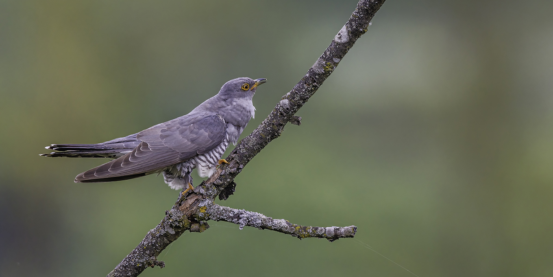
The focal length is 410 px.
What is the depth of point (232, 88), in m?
0.701
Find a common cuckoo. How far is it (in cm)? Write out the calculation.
Location: (173, 141)
Endpoints: (75, 177), (255, 109)
Apparent size = √((255 − 75)² + (177 − 109)²) = 192 px
Physical size ≈ 29.2 cm
Depth = focal length × physical size ÷ apparent size = 410 × 29.2 ÷ 192 = 62.4 cm
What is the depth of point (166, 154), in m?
0.588
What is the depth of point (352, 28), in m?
0.425
